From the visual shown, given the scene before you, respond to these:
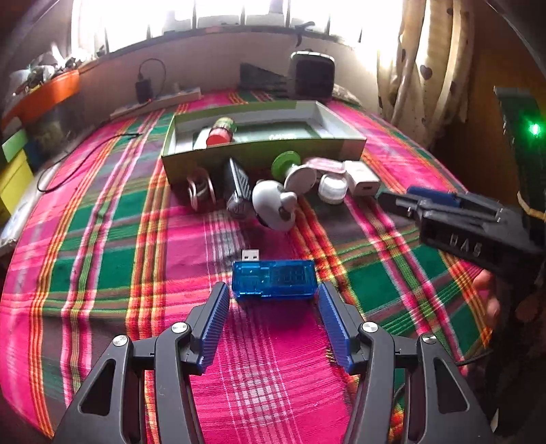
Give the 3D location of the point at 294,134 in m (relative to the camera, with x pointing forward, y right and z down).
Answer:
(0.289, 0.033, -0.146)

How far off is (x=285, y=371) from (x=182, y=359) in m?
0.067

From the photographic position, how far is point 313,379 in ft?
0.323

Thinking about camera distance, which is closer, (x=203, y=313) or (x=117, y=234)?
(x=203, y=313)

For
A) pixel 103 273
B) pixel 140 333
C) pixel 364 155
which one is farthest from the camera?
pixel 364 155

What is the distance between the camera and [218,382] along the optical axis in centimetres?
9.4

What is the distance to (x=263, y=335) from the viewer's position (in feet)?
0.380

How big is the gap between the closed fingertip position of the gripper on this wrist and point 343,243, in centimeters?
7.2

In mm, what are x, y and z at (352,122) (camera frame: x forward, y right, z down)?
(369, 165, -226)

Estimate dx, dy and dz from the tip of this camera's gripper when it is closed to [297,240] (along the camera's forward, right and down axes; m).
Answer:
(0.034, 0.019, -0.028)

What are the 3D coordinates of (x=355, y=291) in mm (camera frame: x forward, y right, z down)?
(137, 59, 42)

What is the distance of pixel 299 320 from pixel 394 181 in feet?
0.713

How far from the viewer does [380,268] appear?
0.150 meters

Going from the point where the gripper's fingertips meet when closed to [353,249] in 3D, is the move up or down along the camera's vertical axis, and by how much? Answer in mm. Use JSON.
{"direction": "up", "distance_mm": 21}

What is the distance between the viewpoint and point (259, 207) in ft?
0.502

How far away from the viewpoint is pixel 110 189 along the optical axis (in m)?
0.199

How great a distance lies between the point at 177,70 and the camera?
0.426m

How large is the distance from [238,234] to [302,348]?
3.84 inches

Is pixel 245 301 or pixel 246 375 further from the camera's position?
pixel 245 301

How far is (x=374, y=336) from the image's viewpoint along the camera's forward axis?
6.6 cm

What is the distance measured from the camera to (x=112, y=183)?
0.207 m

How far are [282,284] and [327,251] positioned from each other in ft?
0.172

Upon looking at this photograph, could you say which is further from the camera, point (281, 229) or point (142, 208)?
point (142, 208)

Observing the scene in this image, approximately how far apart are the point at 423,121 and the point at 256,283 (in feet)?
2.473

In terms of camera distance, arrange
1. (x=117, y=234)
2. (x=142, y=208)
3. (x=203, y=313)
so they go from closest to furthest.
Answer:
(x=203, y=313) < (x=117, y=234) < (x=142, y=208)

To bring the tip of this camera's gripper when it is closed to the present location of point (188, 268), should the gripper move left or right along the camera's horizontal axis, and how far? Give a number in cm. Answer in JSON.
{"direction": "left", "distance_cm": 6.0}

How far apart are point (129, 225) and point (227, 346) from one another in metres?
0.142
